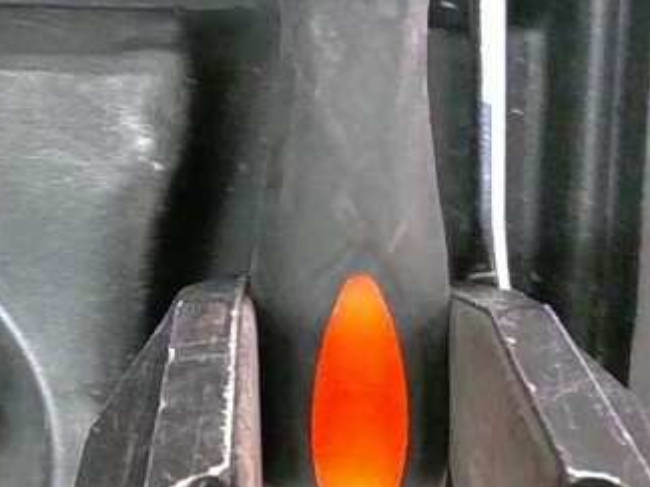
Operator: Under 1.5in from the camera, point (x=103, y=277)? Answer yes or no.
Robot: no
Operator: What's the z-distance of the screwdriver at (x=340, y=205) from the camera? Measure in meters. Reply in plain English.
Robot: From the lens, the screwdriver at (x=340, y=205) is about 0.084m away.
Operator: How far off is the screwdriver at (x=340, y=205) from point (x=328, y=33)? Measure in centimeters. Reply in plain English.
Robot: distance from point (x=328, y=33) to the screwdriver at (x=340, y=205) is roughly 1.8cm
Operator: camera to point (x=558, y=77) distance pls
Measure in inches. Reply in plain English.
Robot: The camera sees point (x=558, y=77) at a depth of 4.1in.
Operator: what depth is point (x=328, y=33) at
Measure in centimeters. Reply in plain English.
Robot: The estimated depth of point (x=328, y=33) from the camera is 8.5cm.
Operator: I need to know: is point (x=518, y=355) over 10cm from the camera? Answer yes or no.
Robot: no
